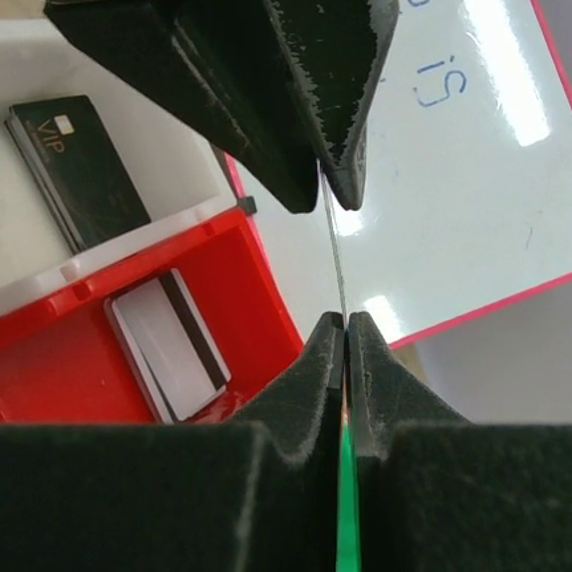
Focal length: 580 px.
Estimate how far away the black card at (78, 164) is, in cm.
36.6
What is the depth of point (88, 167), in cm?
34.7
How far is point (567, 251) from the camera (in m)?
0.474
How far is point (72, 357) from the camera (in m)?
0.320
